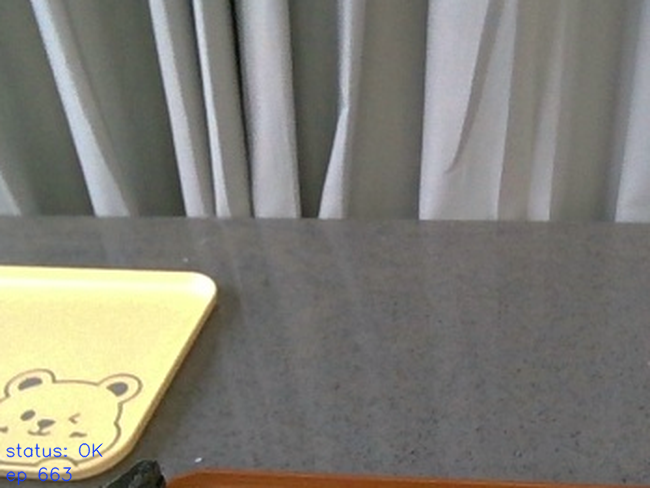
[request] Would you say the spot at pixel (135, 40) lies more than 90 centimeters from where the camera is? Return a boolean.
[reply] False
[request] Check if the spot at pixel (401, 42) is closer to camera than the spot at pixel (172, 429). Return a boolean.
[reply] False
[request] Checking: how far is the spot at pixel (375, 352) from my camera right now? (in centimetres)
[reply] 52.2 centimeters.
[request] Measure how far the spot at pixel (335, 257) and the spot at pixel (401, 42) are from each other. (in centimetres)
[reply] 19.1 centimeters.
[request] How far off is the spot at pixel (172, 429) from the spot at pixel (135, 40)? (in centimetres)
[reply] 37.8 centimeters.
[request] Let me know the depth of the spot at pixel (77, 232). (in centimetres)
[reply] 73.4 centimeters.
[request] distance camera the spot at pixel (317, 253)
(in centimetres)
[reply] 65.9 centimeters.
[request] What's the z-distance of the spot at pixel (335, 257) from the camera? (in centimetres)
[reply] 64.9 centimeters.
